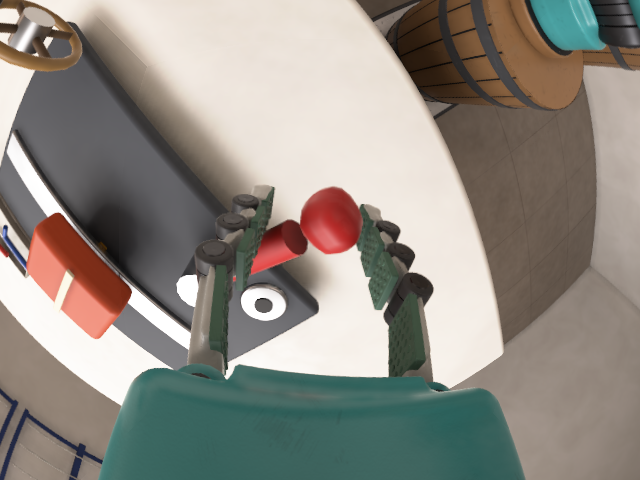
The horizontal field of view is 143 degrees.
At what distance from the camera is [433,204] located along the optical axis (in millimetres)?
290

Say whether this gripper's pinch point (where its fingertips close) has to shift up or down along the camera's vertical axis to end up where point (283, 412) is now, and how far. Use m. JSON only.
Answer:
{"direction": "down", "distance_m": 0.038}

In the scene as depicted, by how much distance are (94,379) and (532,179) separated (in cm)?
226.0

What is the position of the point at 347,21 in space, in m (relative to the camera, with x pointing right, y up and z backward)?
(0.027, 0.214, -0.186)

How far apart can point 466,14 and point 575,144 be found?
1.814 m

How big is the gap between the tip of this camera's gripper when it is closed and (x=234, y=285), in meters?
0.162

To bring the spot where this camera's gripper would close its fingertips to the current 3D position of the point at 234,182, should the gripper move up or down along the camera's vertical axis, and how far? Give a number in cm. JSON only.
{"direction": "up", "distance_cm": 5.1}

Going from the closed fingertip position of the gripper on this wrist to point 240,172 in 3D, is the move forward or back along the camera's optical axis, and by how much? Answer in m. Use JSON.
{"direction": "forward", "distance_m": 0.100}

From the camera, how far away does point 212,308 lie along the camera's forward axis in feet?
0.223

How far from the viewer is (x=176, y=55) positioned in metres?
0.181

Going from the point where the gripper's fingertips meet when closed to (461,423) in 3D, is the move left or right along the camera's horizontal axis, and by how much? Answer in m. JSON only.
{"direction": "right", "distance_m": 0.031}

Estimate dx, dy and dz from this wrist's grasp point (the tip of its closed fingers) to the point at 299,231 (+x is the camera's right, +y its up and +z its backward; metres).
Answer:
(-0.009, -0.005, -0.002)

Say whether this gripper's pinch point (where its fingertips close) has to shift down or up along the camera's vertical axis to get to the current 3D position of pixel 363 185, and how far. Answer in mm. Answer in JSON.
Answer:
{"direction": "up", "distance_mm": 49}

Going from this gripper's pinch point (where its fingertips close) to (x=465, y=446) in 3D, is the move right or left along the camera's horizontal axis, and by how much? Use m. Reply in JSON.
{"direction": "right", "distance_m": 0.030}

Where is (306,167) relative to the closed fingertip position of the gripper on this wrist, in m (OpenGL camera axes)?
(-0.011, 0.065, -0.106)

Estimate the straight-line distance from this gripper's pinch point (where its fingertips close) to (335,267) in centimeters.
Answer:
17.4

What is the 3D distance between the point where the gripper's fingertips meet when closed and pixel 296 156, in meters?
0.126

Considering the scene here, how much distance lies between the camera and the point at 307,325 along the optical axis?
0.360 metres

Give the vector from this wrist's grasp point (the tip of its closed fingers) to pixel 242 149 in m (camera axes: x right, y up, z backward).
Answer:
(-0.075, 0.081, -0.089)
